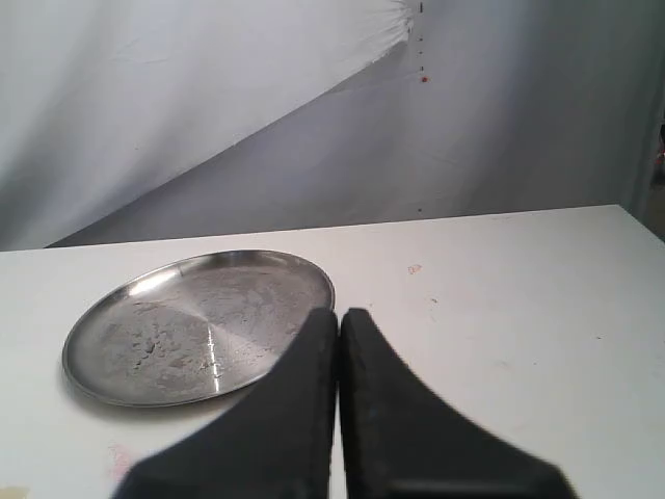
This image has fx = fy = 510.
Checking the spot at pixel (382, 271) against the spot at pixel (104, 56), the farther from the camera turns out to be the spot at pixel (104, 56).
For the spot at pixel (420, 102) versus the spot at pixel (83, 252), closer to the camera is the spot at pixel (83, 252).
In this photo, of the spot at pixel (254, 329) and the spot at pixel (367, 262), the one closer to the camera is the spot at pixel (254, 329).
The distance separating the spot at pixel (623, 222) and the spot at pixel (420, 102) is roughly 39.7 cm.
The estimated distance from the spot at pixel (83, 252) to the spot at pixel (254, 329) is 35.8 cm.
